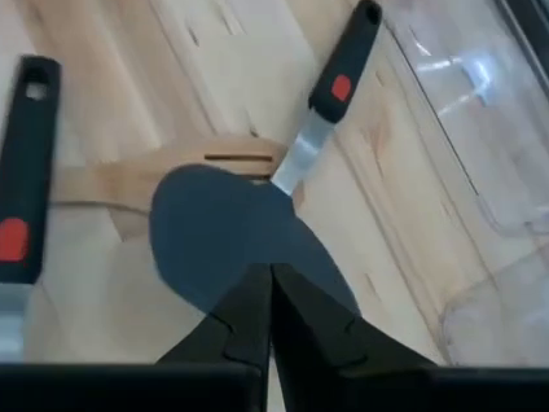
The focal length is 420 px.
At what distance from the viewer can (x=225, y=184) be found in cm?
22.0

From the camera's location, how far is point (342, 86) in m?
0.270

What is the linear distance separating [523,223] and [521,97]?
0.373ft

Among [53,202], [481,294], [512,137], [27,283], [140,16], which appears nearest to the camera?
[27,283]

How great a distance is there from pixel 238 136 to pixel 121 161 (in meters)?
0.073

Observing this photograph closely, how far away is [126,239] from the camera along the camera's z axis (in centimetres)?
22.0

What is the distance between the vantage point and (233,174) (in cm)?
23.0

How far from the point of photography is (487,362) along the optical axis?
0.299 m

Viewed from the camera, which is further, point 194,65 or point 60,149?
point 194,65

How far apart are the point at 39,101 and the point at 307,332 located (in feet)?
0.632

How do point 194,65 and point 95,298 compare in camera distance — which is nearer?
point 95,298

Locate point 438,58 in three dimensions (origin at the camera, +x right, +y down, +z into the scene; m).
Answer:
(0.131, -0.118, 0.354)

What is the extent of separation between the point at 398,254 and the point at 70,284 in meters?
0.205

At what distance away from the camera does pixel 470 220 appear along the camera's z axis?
32.6cm

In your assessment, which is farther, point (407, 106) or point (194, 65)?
point (407, 106)

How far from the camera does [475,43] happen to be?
37.8 cm

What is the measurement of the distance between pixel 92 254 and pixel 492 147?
0.312 m

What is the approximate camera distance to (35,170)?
18.7cm

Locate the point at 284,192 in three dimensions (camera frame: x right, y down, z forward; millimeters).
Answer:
(5, -8, 255)

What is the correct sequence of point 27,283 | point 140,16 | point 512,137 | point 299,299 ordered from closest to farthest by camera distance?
point 299,299 < point 27,283 < point 140,16 < point 512,137

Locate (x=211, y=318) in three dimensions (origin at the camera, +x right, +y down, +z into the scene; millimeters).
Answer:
(-11, 19, 72)

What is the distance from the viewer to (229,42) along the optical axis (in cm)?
27.7

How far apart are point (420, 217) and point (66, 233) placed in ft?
0.759
